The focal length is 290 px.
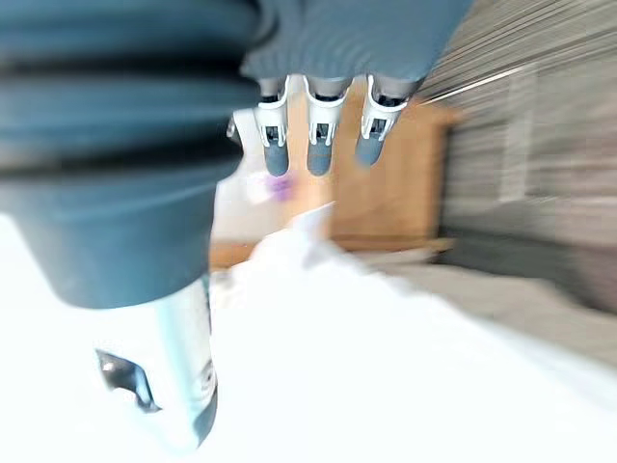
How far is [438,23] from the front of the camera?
0.208 feet

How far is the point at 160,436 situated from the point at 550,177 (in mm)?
780

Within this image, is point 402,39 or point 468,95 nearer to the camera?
point 402,39

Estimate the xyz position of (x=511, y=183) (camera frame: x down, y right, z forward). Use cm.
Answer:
(-13.6, 48.4, 67.0)

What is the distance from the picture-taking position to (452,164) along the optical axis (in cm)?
80.7

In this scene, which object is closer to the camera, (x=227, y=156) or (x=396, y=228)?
(x=227, y=156)

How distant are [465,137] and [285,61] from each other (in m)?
0.865

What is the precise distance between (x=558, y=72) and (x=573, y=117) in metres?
0.101

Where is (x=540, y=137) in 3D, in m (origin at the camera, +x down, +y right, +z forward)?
(-0.223, 0.506, 0.613)

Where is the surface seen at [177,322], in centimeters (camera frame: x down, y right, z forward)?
(2.0, -3.0, 7.2)

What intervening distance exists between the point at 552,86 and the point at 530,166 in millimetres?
161

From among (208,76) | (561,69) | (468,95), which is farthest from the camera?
(468,95)

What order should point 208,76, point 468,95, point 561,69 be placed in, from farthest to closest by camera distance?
1. point 468,95
2. point 561,69
3. point 208,76

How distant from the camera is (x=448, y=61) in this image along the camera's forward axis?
0.815 metres

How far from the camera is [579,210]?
0.551 metres

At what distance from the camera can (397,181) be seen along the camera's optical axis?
27.77 inches

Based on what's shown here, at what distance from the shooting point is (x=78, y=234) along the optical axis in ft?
0.179

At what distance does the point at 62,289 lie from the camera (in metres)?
0.061

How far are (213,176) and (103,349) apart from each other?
0.161ft

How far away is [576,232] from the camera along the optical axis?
21.84 inches

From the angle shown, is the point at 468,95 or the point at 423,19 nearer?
the point at 423,19

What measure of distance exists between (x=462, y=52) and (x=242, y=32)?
0.973 m

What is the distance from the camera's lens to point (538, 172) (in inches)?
24.31
